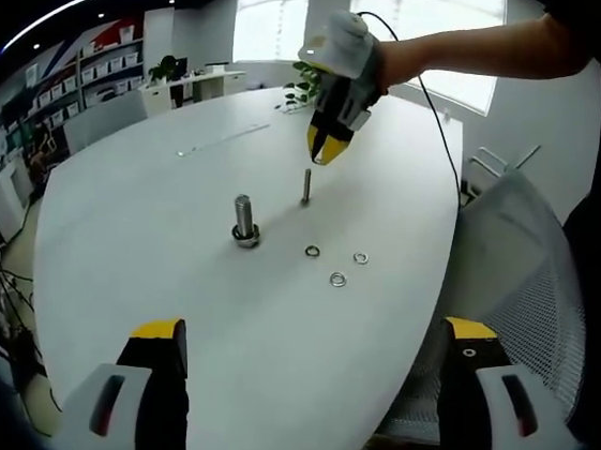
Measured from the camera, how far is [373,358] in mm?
185

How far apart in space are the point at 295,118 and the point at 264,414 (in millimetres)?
807

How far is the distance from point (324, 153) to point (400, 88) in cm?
248.6

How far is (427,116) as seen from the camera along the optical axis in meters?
1.26

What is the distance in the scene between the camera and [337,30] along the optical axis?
0.515ft

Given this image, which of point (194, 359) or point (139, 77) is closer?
point (194, 359)

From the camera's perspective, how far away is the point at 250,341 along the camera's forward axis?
7.59 inches

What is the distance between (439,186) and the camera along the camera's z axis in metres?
0.46

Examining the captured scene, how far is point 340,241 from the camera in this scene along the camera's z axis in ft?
0.99

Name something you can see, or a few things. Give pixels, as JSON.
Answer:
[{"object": "mesh chair", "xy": [510, 241]}]

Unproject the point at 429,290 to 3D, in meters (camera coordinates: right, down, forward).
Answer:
(0.163, 0.084, 0.247)

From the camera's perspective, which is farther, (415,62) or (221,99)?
(221,99)

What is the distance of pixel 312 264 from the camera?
0.27m

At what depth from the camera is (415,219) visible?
35.6 centimetres

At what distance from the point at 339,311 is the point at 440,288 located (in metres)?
0.15

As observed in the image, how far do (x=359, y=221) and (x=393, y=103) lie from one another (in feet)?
4.81

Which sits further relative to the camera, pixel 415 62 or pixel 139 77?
pixel 139 77

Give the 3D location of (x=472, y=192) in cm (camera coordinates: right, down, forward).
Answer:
(120.5, -23.0, 124.4)
